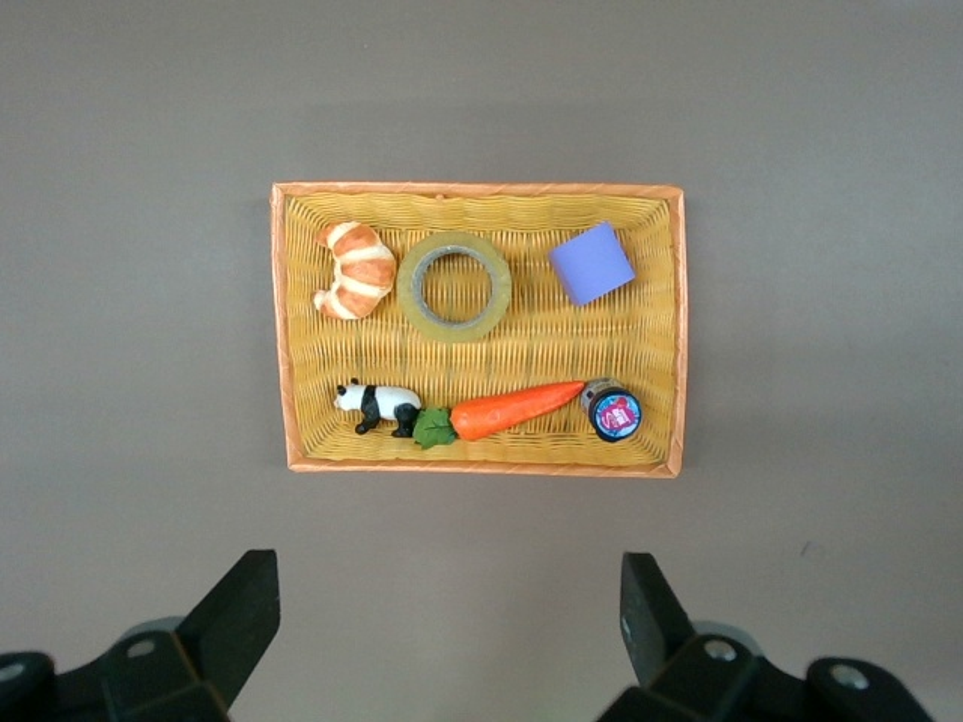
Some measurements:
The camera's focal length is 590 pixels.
The separation between the fingertips and the tape seen at (437, 247) measures 44.8 centimeters.
